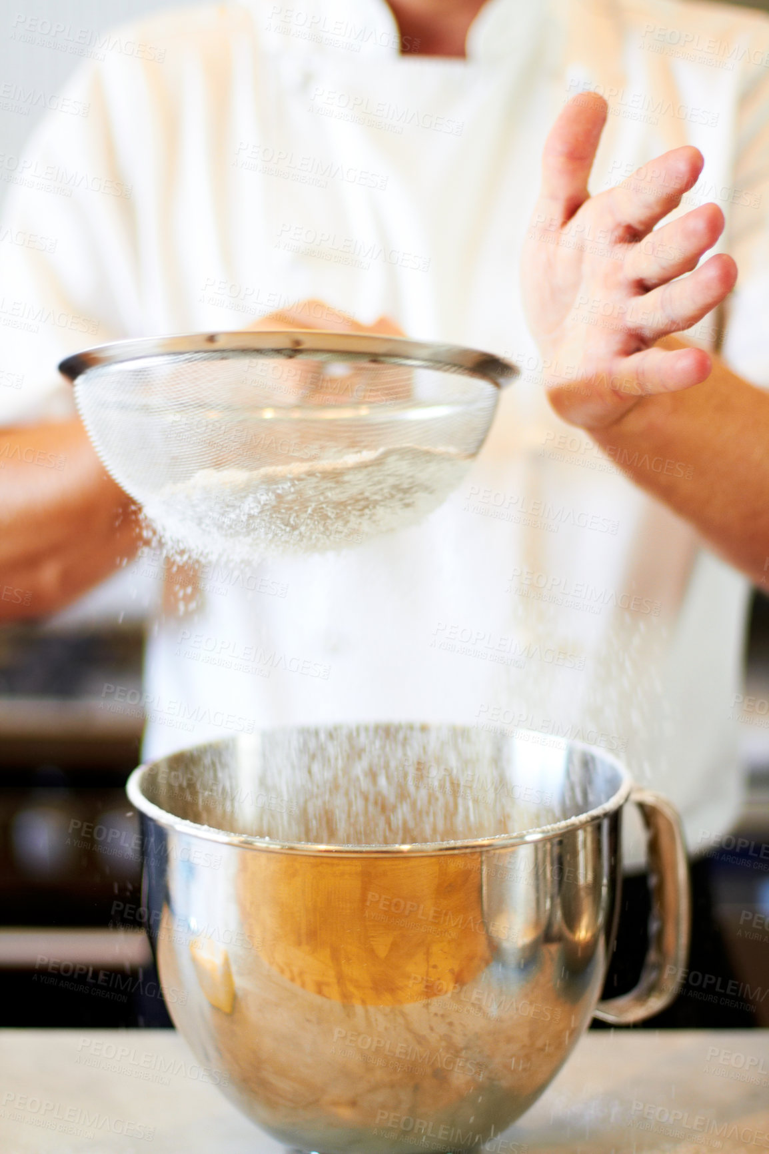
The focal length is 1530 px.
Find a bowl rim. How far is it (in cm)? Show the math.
Position in the image: (400, 847)
Edge pixels: (146, 816), (622, 805)
Span in the image = √((622 − 146)² + (816 − 805)²) = 476 px
Physical span ≈ 19.1 cm
Distance from the camera = focal length × physical span / span in the image = 1530 × 19.1 / 476 = 61.4 cm
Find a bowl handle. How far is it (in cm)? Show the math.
Position in the image: (660, 919)
Edge pixels: (648, 1016), (666, 799)
Span in the image = √((666 − 648)² + (1016 − 799)²) = 218 px
Physical span ≈ 10.1 cm
Distance from the camera = focal length × physical span / span in the image = 1530 × 10.1 / 218 = 70.9 cm
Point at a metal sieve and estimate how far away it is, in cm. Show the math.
Position in the image: (284, 434)
Edge pixels: (90, 438), (488, 427)
Span in the image = √((488 − 90)² + (438 − 427)²) = 398 px
Physical span ≈ 18.7 cm
Distance from the camera = focal length × physical span / span in the image = 1530 × 18.7 / 398 = 71.9 cm
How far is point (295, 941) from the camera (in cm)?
61.4
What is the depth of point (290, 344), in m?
0.664
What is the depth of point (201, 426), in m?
0.714
